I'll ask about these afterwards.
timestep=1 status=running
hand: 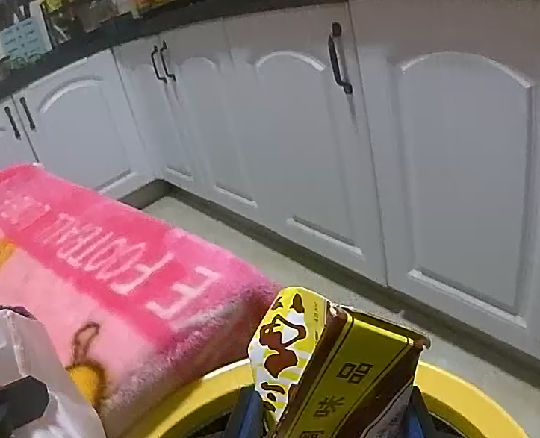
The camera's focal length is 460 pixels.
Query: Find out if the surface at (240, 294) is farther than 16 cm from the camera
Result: Yes
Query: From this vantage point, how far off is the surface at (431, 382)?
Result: Estimated at 24.3 cm.
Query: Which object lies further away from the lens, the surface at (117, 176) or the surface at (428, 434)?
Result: The surface at (117, 176), it's more distant.
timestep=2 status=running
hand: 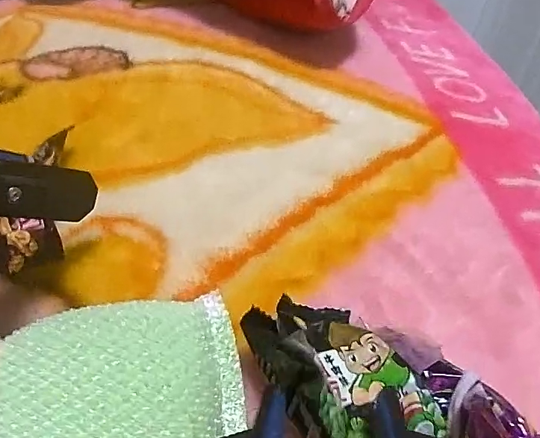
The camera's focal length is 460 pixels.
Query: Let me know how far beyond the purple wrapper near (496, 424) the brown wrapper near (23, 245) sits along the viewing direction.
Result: That's about 4.5 cm.
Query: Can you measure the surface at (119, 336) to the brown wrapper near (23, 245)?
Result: About 7.6 cm apart.
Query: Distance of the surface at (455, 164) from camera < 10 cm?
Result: No
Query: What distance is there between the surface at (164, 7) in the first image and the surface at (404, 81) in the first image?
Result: Approximately 89.9 cm.
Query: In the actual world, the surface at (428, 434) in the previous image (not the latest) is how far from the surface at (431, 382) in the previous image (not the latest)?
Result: Just about 17.3 cm.
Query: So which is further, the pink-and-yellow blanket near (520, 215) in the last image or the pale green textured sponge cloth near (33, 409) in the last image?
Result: Probably the pink-and-yellow blanket.
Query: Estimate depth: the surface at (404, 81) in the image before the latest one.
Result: Roughly 65.3 cm from the viewpoint.
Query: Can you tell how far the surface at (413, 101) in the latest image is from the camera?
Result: Approximately 29.3 cm.
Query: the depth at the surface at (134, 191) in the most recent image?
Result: 20.2 cm, roughly.
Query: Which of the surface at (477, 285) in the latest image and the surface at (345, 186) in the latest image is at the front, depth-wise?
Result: I'd say the surface at (477, 285) in the latest image.
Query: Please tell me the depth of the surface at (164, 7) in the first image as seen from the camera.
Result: About 124.7 cm from the camera.
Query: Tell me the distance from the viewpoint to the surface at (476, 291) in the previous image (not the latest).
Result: I'd say 73.6 cm.
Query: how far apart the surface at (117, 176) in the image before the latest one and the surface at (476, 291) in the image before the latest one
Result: The distance is about 143.3 cm.
